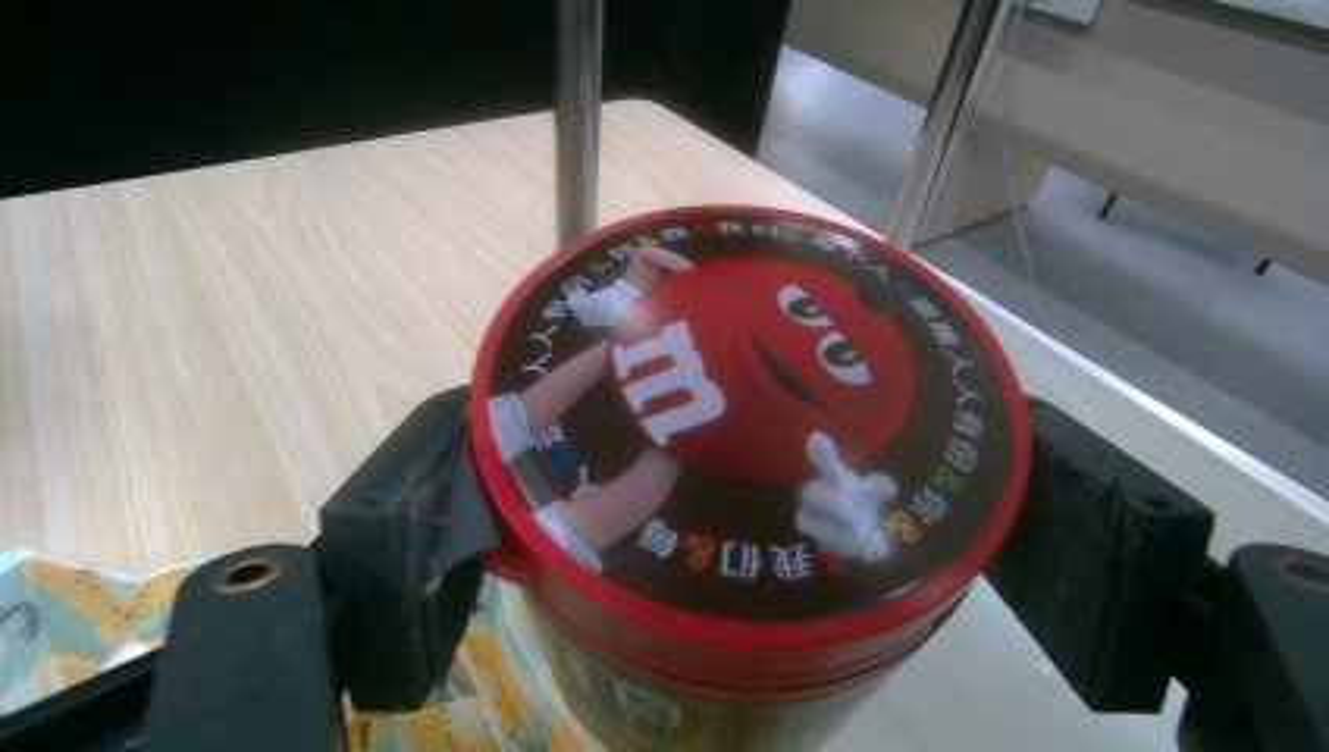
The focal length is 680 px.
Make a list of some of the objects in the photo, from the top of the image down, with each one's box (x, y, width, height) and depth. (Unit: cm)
1. metal pole: [555, 0, 50, 244], 17.3 cm
2. metal pole: [884, 0, 122, 251], 27.2 cm
3. yellow patterned cloth: [0, 548, 599, 204], 17.2 cm

